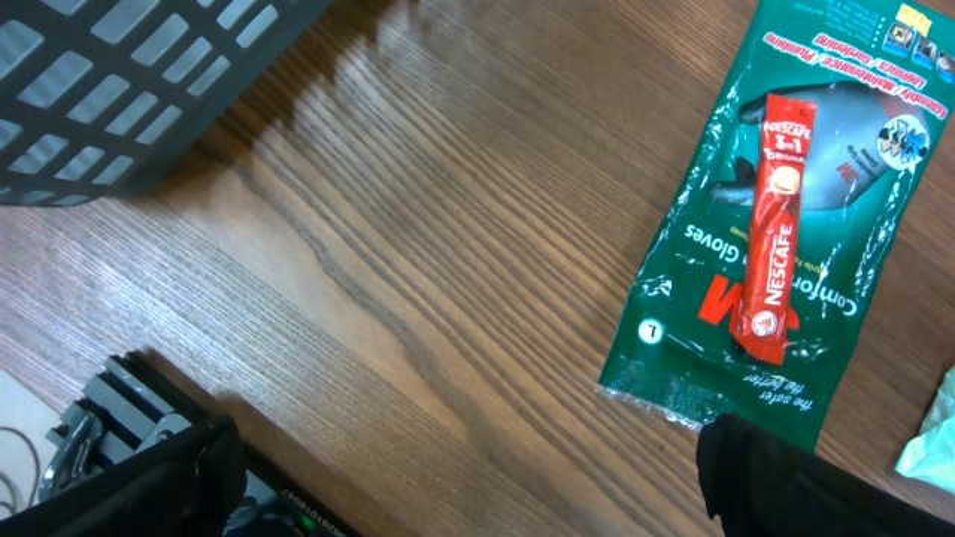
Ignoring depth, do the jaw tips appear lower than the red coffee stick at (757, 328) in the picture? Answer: yes
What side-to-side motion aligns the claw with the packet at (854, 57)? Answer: right: 8.9 in
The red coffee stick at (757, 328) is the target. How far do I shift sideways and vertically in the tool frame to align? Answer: right: 6.4 in; down: 3.2 in
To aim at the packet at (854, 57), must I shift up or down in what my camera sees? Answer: up
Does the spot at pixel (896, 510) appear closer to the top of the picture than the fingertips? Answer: no
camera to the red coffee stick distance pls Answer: 11.0 in
